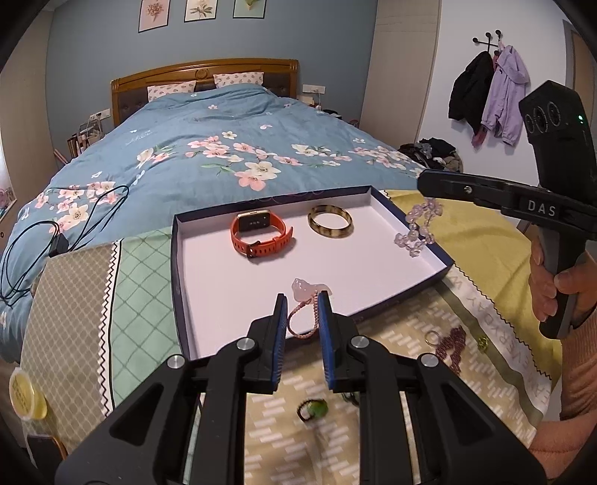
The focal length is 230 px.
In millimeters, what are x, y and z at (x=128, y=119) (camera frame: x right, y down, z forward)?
(-1239, -863, 1121)

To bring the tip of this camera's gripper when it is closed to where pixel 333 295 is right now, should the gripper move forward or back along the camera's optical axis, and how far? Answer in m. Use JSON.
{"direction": "forward", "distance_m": 0.094}

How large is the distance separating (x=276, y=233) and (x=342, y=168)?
1.548 feet

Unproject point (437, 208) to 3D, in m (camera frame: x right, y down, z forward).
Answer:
(0.111, -0.026, 0.164)

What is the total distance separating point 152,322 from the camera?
17.3 cm

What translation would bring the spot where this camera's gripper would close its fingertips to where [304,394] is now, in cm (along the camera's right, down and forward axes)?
(0.3, 8.4, 1.8)

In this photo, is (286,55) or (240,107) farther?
(286,55)

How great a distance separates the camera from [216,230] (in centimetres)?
27.8

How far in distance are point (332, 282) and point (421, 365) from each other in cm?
17.4

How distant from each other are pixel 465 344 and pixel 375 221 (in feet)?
0.708

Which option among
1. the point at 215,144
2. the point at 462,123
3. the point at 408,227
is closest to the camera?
the point at 408,227

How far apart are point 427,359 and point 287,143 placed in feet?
2.991

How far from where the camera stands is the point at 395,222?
322 millimetres

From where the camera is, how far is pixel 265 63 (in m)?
1.633

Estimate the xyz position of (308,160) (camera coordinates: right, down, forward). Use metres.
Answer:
(0.022, -0.258, 0.712)

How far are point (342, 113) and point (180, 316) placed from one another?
2707mm

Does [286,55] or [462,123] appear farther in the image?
[286,55]

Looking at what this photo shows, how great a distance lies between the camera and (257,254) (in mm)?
247

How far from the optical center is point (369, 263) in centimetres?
26.5

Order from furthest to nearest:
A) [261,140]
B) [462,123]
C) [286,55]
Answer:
[286,55] → [462,123] → [261,140]

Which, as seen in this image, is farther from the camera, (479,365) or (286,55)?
(286,55)

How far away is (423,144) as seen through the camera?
1481 mm

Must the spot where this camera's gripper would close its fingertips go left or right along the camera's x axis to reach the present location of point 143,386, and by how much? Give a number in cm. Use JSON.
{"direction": "left", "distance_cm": 5.1}

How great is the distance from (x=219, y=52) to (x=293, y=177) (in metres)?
1.933

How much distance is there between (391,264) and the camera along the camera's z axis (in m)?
0.267

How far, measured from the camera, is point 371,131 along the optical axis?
2.293m

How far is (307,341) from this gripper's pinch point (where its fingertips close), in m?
0.067
